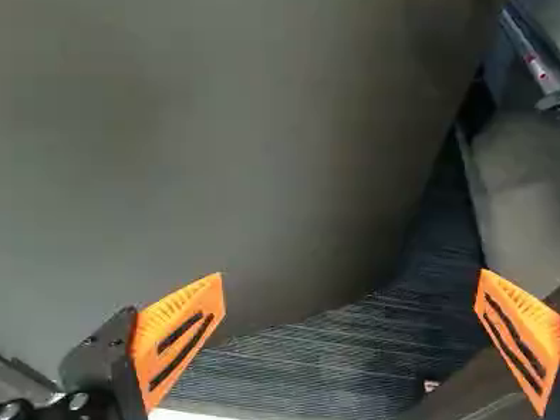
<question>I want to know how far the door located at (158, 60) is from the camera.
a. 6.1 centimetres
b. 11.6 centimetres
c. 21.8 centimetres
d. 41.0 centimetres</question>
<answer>d.</answer>
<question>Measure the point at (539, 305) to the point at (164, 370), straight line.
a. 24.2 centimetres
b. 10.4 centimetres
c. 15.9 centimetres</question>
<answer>c.</answer>
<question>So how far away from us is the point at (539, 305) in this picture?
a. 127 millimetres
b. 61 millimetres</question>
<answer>a.</answer>
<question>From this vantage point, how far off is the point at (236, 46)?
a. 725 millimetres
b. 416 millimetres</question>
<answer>b.</answer>
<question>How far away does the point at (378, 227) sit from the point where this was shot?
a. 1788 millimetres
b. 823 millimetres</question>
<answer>b.</answer>
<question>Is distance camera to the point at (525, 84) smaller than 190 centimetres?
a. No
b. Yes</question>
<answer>b.</answer>
